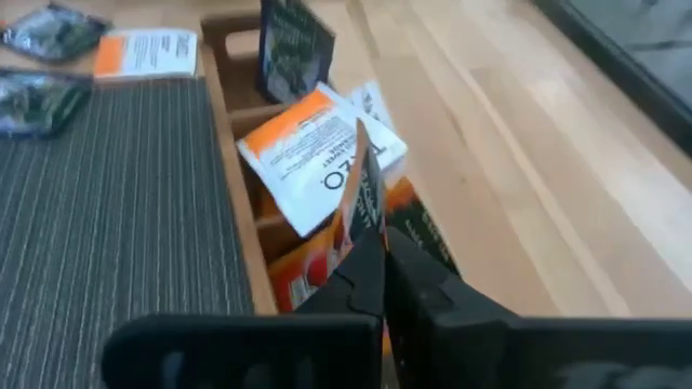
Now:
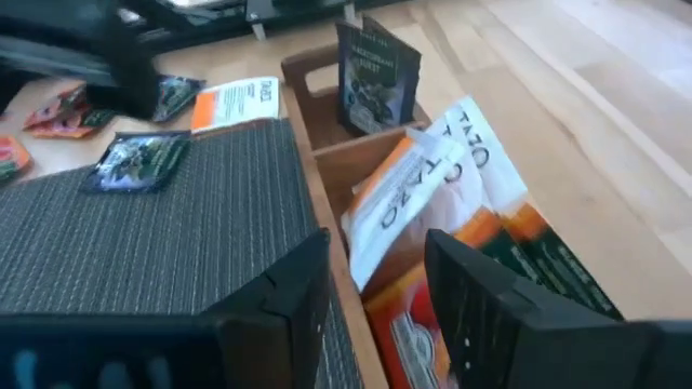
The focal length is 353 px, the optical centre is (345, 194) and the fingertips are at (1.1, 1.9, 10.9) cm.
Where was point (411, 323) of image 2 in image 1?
[307, 285]
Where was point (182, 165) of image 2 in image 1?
[80, 114]
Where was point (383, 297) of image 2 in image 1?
[285, 260]
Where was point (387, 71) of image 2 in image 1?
[305, 46]
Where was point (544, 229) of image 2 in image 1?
[414, 199]
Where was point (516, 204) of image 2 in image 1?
[397, 178]
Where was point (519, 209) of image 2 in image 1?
[398, 181]
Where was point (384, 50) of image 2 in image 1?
[303, 25]
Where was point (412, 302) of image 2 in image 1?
[309, 266]
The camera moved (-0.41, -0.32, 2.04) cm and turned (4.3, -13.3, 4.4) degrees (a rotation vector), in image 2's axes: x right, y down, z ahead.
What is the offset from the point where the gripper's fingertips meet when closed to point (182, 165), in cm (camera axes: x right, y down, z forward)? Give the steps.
In image 1: (80, 114)
Lens distortion: small
Corrected for the turn = (80, 114) rotated by (-4.3, 13.3, -4.4) degrees = (189, 165)
Disparity in x = 189 − 182 = 7 px, too small to triangulate
Estimated depth ≈ 28.3 cm
Right of the camera = (x − centre x) × depth ÷ focal length = (182 − 345) × 28.3 ÷ 353 = -13.1 cm
Down from the camera = (y − centre y) × depth ÷ focal length = (165 − 194) × 28.3 ÷ 353 = -2.3 cm
Offset = (right, down, depth) − fingertips = (-13.1, -2.3, 28.3) − (1.1, 1.9, 10.9) = (-14.2, -4.2, 17.4) cm
Between the fingers? no
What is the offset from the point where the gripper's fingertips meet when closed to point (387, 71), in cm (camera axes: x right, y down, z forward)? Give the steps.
In image 1: (305, 46)
Lens distortion: small
Corrected for the turn = (305, 46) rotated by (-4.3, 13.3, -4.4) degrees = (377, 77)
Disparity in x = 377 − 387 = -10 px
Pixels from centre = 377 − 345 = 32 px
Depth = (focal length × move right − pixels from centre × move ahead) ÷ disparity = (353 × (-0.41) − 32 × 2.04) ÷ (-10) = (-144.73 − 65.28) ÷ (-10) = -210.01 ÷ (-10) = 21.0 cm
Right of the camera = (x − centre x) × depth ÷ focal length = (387 − 345) × 21.0 ÷ 353 = 2.5 cm
Down from the camera = (y − centre y) × depth ÷ focal length = (71 − 194) × 21.0 ÷ 353 = -7.3 cm
Offset = (right, down, depth) − fingertips = (2.5, -7.3, 21.0) − (1.1, 1.9, 10.9) = (1.4, -9.2, 10.1) cm
Between the fingers? no
